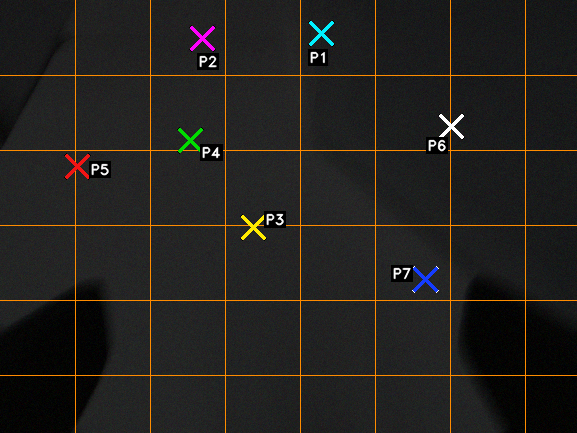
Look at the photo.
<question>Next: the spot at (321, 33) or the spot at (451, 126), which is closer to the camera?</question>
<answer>Between the spot at (321, 33) and the spot at (451, 126), the one closer to the camera is the spot at (451, 126).</answer>
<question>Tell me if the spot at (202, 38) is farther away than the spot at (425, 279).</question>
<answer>yes</answer>
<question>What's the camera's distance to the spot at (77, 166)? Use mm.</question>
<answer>The spot at (77, 166) appears at a camera distance of 491 millimetres.</answer>
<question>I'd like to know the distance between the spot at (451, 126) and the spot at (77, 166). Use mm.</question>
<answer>Straight-line distance, the spot at (451, 126) to the spot at (77, 166): 386 millimetres.</answer>
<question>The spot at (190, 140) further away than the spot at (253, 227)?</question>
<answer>yes</answer>
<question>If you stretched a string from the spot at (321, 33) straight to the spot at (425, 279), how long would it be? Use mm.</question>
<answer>From the spot at (321, 33) to the spot at (425, 279) it is 263 millimetres.</answer>
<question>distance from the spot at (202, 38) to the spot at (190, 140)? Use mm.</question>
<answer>Between the spot at (202, 38) and the spot at (190, 140), the distance is 236 millimetres.</answer>
